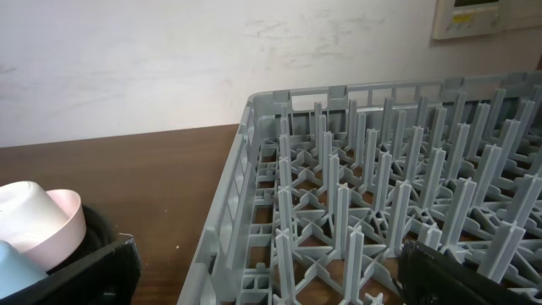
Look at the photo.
If the camera wanted to lean toward the pinkish bowl at 52,251, which way would it lean, right or left?
left
If you covered the right half of this photo with your hand, would most of the light blue cup at 21,272 still be visible?
yes
